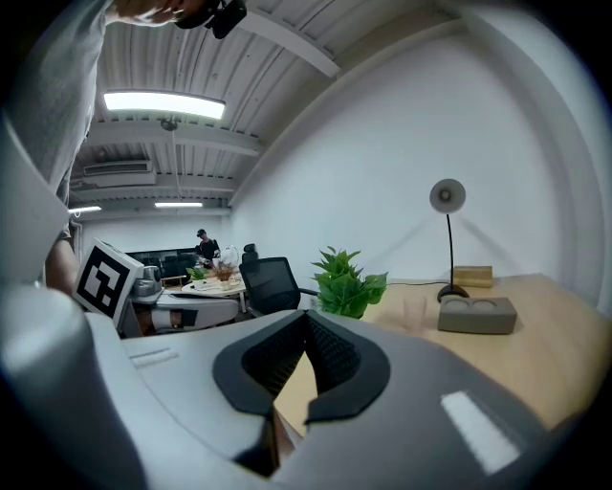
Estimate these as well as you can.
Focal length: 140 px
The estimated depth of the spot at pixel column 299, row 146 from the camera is 150.7 cm.
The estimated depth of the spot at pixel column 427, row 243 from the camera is 72.0 cm.
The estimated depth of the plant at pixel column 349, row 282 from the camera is 34.4 cm.
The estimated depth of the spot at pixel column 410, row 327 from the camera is 35.1 cm.
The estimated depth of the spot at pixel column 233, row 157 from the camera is 238.2 cm.
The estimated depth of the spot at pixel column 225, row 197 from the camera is 424.2 cm.
